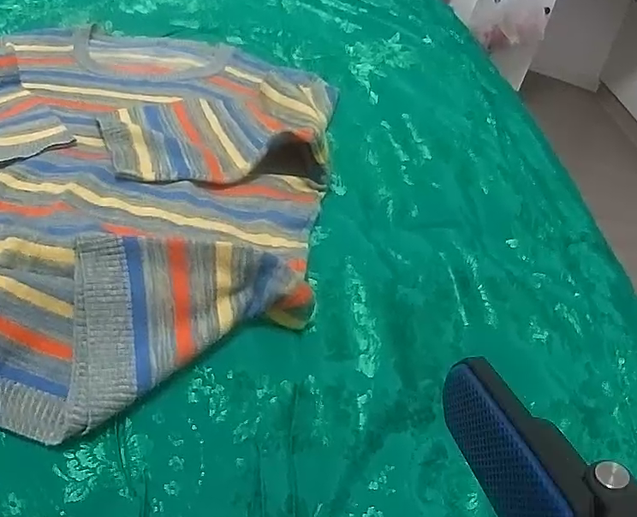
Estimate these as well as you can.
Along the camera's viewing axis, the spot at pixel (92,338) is 10.8 inches out.
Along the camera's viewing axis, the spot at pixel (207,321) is 11.8 inches out.
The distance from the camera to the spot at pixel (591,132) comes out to 79.4 inches.
